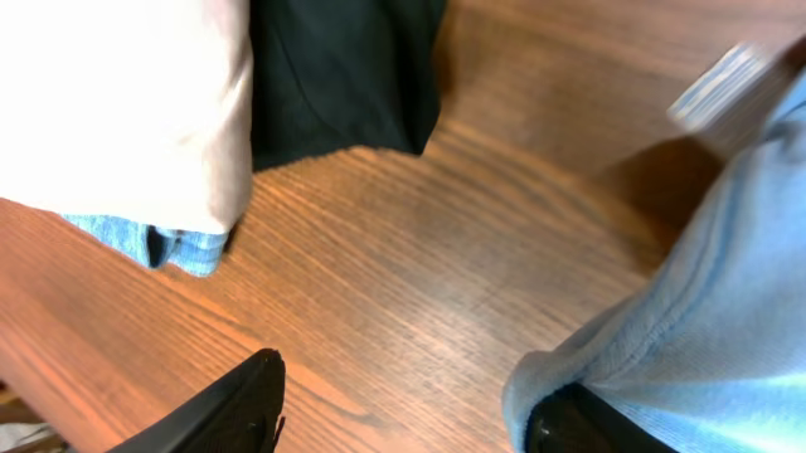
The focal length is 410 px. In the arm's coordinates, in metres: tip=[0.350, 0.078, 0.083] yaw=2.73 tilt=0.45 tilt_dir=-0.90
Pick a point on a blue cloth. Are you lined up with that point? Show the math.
Blue cloth: pixel (714, 335)
Where the gripper would land: (486, 258)
Gap right in the image ≈ 0.077 m
Gap up in the image ≈ -0.007 m
Image right, in the arm's axes = (cos(yaw), sin(yaw)) = (cos(2.73), sin(2.73)) = (-0.916, 0.400)
Image up, in the arm's axes = (-sin(yaw), cos(yaw)) = (-0.400, -0.916)
Move = gap right × image right + gap up × image up = 0.077 × (-0.916, 0.400) + (-0.007) × (-0.400, -0.916) = (-0.068, 0.037) m
Goal = tip + move = (0.350, 0.078) + (-0.068, 0.037) = (0.282, 0.115) m
Length of the move = √((-0.068)² + 0.037²) = 0.077 m
Lined up (within 0.02 m)? 0.077 ≥ 0.02, so no
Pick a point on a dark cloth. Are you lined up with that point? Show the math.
Dark cloth: pixel (345, 79)
Where the gripper would land: (486, 258)
Gap right in the image ≈ -0.032 m
Gap up in the image ≈ 0.068 m
Image right, in the arm's axes = (cos(yaw), sin(yaw)) = (cos(2.73), sin(2.73)) = (-0.916, 0.400)
Image up, in the arm's axes = (-sin(yaw), cos(yaw)) = (-0.400, -0.916)
Move = gap right × image right + gap up × image up = -0.032 × (-0.916, 0.400) + 0.068 × (-0.400, -0.916) = (0.002, -0.075) m
Goal = tip + move = (0.350, 0.078) + (0.002, -0.075) = (0.352, 0.003) m
Length of the move = √(0.002² + (-0.075)²) = 0.075 m
Lined up (within 0.02 m)? 0.075 ≥ 0.02, so no
